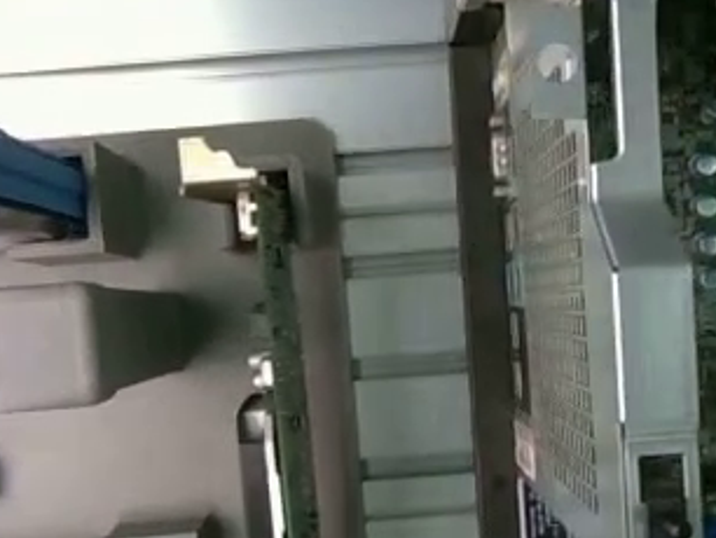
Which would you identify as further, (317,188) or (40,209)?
(317,188)

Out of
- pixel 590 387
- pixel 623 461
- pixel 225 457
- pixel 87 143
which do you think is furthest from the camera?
pixel 225 457

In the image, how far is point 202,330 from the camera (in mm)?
355

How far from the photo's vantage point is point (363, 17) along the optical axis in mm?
361

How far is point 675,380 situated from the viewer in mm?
188

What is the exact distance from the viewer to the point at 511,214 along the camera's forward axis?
0.320 metres

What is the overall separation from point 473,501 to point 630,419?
0.584ft

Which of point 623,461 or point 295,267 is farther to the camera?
point 295,267

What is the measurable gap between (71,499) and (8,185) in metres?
0.149

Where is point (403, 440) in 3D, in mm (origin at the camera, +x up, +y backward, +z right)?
(-68, -358, 18)

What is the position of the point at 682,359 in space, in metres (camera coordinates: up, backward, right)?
(-0.019, -0.188, 0.068)

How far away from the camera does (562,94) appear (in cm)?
20.5

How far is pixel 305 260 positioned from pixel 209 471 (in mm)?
89

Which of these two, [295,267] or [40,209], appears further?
[295,267]

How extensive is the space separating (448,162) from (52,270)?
0.155 metres

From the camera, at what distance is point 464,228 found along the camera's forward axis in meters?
0.342

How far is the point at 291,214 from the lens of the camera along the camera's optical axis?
31.6 centimetres

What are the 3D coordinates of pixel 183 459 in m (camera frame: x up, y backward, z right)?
(-0.074, -0.353, -0.067)

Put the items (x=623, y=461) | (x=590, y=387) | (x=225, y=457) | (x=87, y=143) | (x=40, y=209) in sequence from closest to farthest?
(x=623, y=461) → (x=590, y=387) → (x=40, y=209) → (x=87, y=143) → (x=225, y=457)

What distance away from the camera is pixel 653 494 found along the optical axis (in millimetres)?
188

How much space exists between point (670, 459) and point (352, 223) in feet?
0.640

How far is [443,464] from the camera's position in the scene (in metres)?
0.356

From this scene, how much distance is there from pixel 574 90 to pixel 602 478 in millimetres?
88
